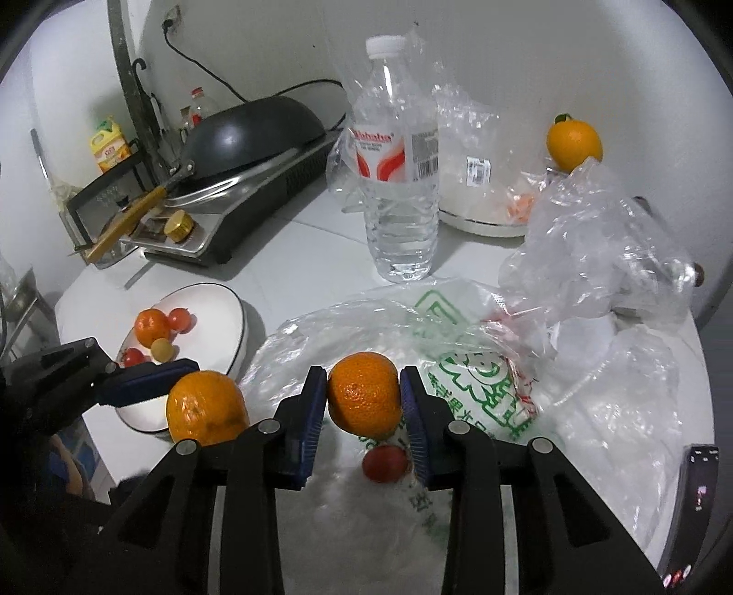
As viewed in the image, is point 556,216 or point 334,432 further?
point 334,432

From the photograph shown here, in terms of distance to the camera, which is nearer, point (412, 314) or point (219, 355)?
point (412, 314)

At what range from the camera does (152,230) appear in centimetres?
35.0

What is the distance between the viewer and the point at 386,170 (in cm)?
20.1

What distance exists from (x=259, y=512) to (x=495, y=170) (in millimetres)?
344

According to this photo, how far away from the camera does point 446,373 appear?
0.21 meters

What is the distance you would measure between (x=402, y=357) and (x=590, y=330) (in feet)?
0.47

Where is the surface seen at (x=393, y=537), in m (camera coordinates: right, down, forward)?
(0.019, 0.150, 0.129)

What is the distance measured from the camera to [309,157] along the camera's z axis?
0.42 metres

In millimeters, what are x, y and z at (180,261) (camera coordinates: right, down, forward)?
(-305, -63, 400)

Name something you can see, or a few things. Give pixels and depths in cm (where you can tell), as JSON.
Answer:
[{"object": "smaller orange", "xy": [363, 393], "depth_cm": 11.5}, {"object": "water bottle", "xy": [398, 182]}, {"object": "white counter", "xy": [298, 256], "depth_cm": 34.6}, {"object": "black wok", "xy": [252, 133], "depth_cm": 37.7}]

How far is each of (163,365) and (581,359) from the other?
0.24m

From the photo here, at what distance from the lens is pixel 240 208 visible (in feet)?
1.08

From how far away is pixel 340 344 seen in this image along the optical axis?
0.21 m

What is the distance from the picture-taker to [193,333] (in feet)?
0.88

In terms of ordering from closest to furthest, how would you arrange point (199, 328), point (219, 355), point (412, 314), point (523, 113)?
1. point (412, 314)
2. point (219, 355)
3. point (199, 328)
4. point (523, 113)

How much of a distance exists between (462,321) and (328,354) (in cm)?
10.4

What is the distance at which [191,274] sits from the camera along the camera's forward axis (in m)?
0.36
